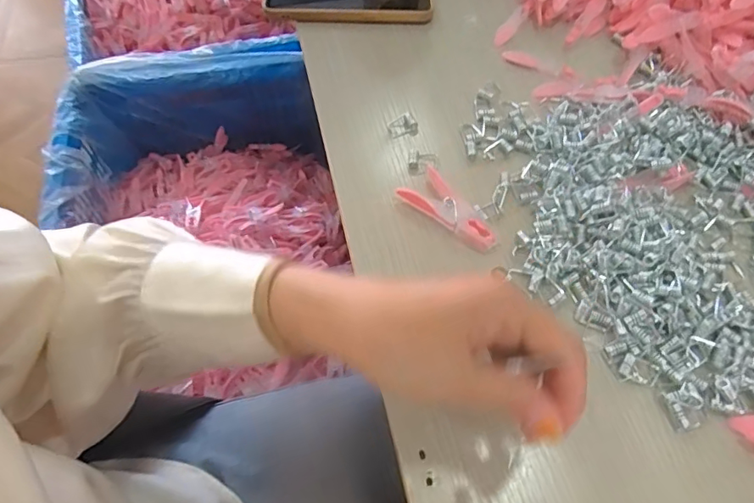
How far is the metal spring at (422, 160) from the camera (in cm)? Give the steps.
Opposite edges: (407, 162), (437, 162)
True span ≈ 2.3 cm
Apparent span = 437 - 407 = 30 px
Focal length ≈ 510 px
Depth = focal length · true span / apparent span = 510 · 2.3 / 30 = 39.1 cm
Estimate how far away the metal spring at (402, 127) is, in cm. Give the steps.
Opposite edges: (386, 126), (418, 126)
True span ≈ 2.5 cm
Apparent span = 418 - 386 = 32 px
Depth = focal length · true span / apparent span = 510 · 2.5 / 32 = 39.8 cm
